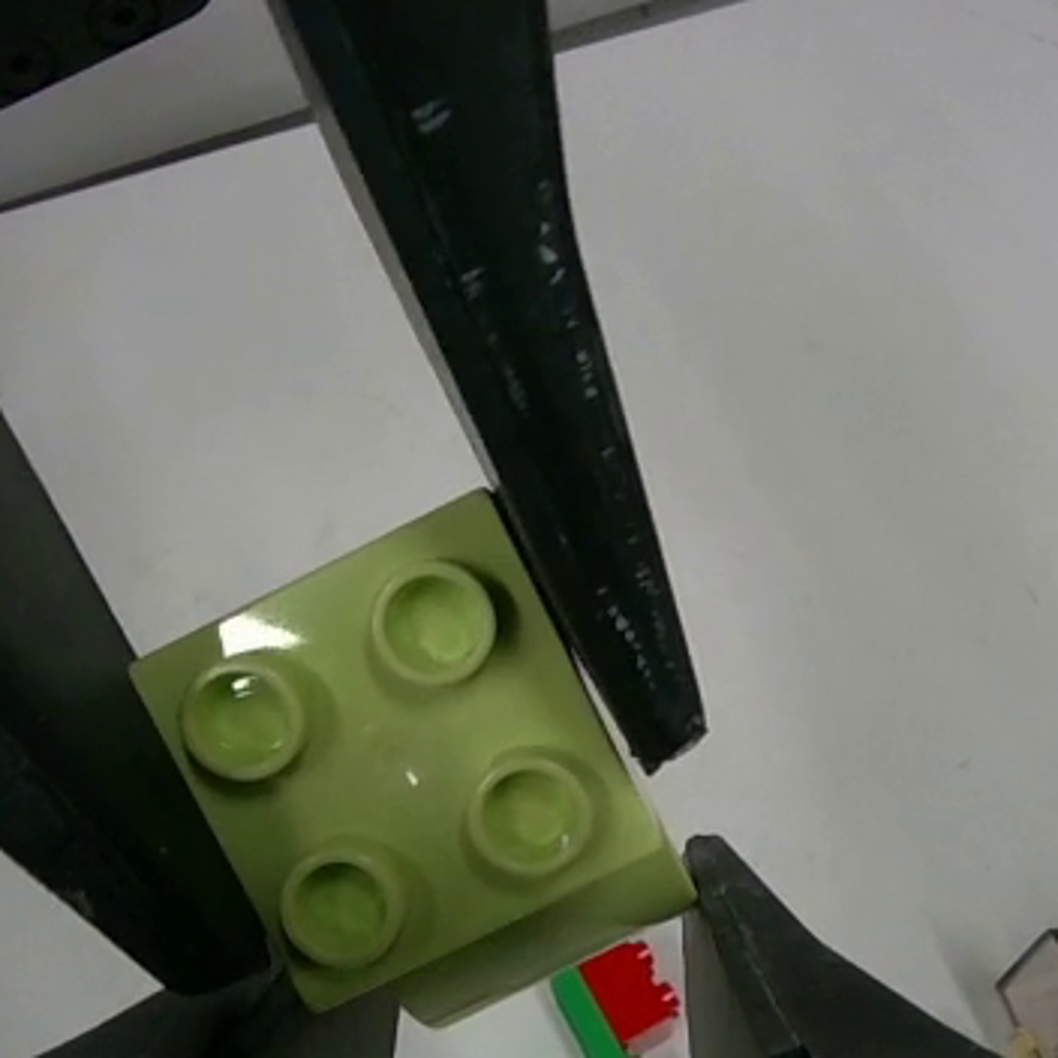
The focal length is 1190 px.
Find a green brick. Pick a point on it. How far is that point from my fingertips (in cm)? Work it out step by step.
Where the fingertips would meet: at (544, 865), depth ~ 14.9 cm
Green brick: at (431, 816), depth ~ 9.5 cm
Forward = object depth - fingertip depth = 9.5 - 14.9 = -5.4 cm
Right of the fingertips ~ -0.7 cm
Down from the fingertips ~ -1.1 cm
Total distance = sqrt(forward**2 + right**2 + down**2) = sqrt((-5.4)**2 + (-0.7)**2 + (-1.1)**2) = 5.6 cm
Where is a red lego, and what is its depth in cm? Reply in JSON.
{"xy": [635, 1002], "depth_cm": 37.2}
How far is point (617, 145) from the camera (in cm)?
60.0
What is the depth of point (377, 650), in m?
0.092
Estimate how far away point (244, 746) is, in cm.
9.4
